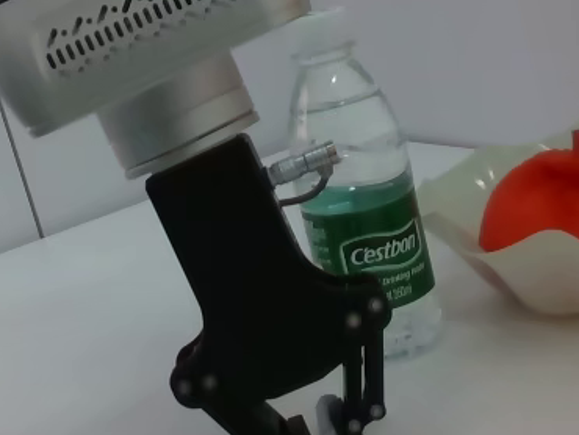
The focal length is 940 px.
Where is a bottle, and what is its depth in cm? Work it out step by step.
Position in the image: (362, 222)
Opposite edges: (318, 13), (392, 358)
Span in the image = sqrt((392 - 318)^2 + (358 - 13)^2) = 353 px
True span: about 17.3 cm
Depth = focal length * true span / span in the image = 940 * 17.3 / 353 = 46.1 cm
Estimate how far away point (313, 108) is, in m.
0.464
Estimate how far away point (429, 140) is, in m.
0.888
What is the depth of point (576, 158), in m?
0.488
